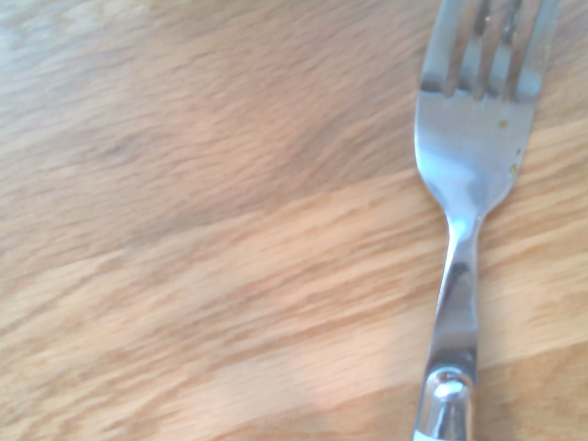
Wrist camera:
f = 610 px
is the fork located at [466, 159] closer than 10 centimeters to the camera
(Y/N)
N
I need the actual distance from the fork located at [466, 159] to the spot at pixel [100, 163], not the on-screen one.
Looks like 9.9 centimeters.
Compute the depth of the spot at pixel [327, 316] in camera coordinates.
Around 16.8 centimeters.
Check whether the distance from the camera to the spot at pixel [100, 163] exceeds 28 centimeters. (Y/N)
N
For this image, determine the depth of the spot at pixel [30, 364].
Roughly 16.8 centimeters from the viewpoint.
